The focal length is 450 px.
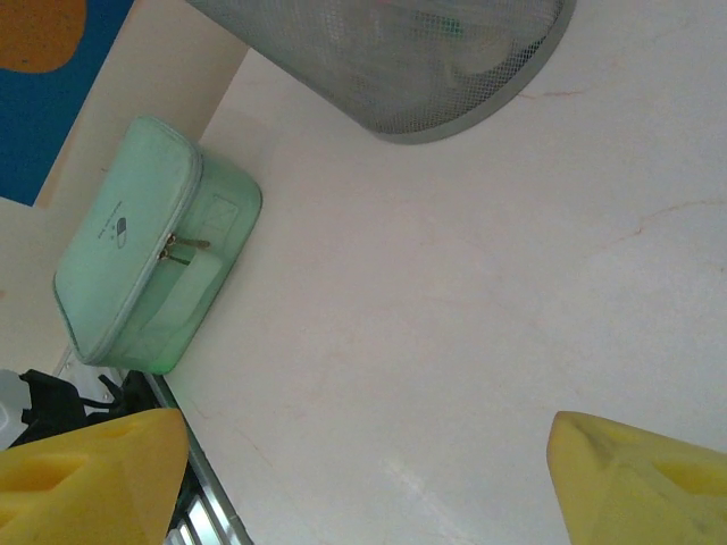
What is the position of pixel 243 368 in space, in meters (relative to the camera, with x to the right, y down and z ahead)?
(-0.113, 0.092, 0.428)

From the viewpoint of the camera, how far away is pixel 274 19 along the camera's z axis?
0.800ft

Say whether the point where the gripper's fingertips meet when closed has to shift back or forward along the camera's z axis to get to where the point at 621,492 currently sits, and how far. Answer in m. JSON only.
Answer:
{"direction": "back", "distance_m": 0.025}

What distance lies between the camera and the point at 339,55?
0.26 m

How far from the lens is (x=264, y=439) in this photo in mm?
384

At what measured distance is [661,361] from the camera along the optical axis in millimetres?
227

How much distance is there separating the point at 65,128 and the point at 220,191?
288 mm

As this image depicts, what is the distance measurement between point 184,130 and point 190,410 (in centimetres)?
41.4

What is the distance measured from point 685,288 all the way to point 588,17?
20.0 centimetres

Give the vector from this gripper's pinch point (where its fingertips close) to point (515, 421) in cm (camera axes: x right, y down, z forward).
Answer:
(8.9, 5.5, 16.9)

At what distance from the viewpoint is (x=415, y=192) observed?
14.06 inches

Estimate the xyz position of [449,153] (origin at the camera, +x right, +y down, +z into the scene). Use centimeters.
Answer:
(6.8, -9.2, 34.7)

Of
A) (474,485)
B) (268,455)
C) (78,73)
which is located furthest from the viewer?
(78,73)

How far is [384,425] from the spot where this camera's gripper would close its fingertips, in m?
0.23

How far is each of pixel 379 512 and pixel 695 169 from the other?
282 millimetres

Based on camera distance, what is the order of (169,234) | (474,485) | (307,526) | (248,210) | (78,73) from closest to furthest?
1. (474,485)
2. (307,526)
3. (169,234)
4. (248,210)
5. (78,73)

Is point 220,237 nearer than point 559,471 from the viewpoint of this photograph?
No

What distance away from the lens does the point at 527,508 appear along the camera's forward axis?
24.6 centimetres

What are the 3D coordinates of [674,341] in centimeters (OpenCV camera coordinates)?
(16.0, 3.5, 22.6)

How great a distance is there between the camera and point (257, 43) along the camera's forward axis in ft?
0.88

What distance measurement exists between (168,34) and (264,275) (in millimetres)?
388

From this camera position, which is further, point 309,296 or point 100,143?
point 100,143

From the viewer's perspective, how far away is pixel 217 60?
2.114 feet

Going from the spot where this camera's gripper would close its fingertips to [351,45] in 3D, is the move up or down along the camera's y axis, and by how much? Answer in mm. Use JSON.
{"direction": "up", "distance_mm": 164}

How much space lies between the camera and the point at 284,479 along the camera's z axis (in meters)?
0.36

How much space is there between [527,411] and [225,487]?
0.916 ft

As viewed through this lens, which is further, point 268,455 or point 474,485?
point 268,455
